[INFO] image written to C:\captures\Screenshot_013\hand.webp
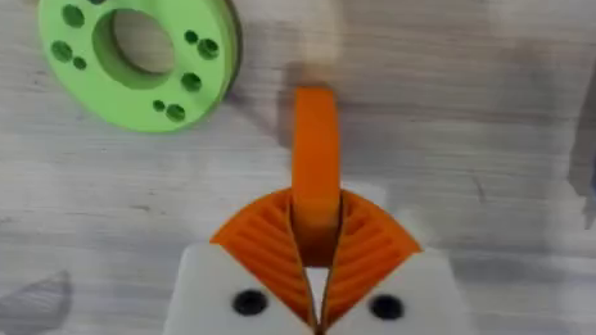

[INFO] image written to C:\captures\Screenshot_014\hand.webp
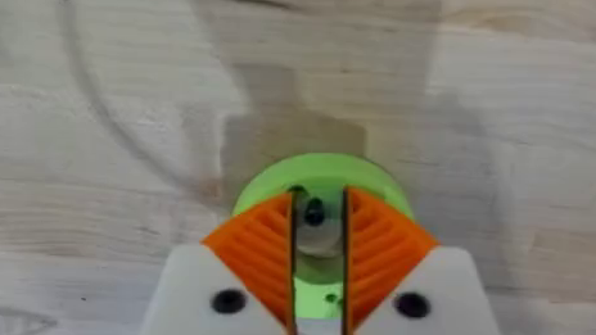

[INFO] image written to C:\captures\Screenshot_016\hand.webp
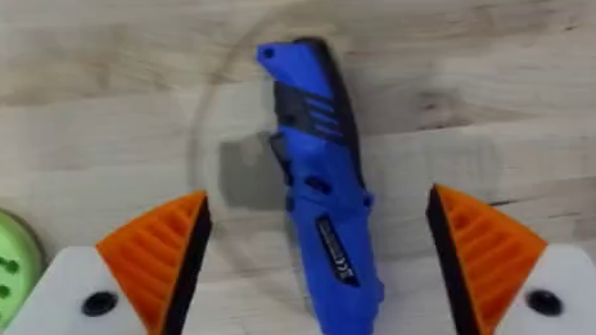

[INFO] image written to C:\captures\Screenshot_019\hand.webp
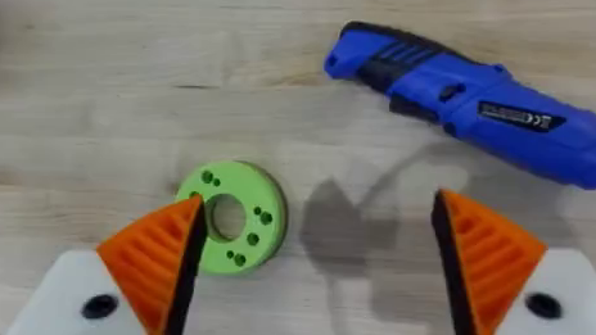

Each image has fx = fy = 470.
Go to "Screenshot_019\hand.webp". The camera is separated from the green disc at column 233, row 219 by 14.9 in.
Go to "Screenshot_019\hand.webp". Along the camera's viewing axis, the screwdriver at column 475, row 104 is 11.4 in out.
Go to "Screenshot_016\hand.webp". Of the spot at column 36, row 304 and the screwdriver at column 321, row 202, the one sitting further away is the screwdriver at column 321, row 202.
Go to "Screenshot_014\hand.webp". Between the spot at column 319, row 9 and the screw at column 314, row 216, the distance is 3.5 in.
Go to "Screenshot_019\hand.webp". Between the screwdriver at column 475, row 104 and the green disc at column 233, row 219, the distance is 7.9 in.
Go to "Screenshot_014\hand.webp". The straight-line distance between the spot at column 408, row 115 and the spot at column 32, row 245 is 7.7 in.
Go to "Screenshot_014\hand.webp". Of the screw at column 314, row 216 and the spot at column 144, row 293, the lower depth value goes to the screw at column 314, row 216.
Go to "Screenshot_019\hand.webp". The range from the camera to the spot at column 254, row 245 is 13.9 in.
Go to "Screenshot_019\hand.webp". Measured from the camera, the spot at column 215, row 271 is 14.2 in away.
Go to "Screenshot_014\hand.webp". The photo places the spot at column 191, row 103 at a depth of 8.0 in.
